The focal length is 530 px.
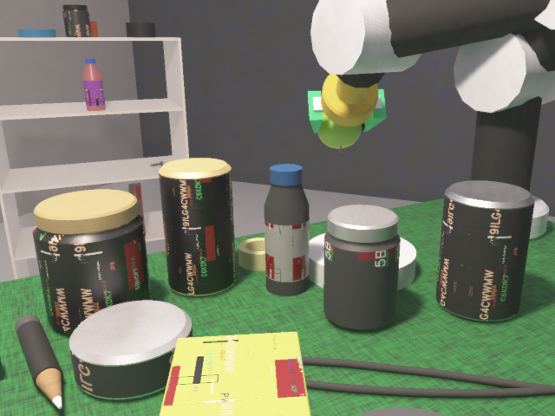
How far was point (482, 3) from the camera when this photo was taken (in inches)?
21.02

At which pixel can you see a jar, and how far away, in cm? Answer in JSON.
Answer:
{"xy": [361, 267], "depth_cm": 41.4}

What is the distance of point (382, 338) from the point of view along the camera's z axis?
428 mm

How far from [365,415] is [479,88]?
429 mm

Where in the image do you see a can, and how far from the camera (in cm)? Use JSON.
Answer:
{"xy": [484, 250], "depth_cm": 42.2}

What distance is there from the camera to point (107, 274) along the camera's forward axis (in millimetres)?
428

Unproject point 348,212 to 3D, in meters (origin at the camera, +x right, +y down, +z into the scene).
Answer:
(0.060, 0.004, 0.439)

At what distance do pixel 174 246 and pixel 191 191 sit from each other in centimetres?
5.8

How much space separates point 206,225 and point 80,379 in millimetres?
166

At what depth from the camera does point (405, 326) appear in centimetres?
44.5

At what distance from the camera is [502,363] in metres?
0.390

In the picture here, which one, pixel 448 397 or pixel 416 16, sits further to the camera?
pixel 416 16

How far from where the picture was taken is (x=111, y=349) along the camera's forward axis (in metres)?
0.363

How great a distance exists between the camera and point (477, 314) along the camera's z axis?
1.447ft

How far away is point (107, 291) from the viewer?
1.417 feet

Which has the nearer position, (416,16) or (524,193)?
(524,193)

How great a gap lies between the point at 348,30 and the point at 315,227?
245 mm

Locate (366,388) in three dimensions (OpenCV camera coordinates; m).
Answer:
(0.061, 0.125, 0.360)

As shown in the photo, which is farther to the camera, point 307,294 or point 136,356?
point 307,294
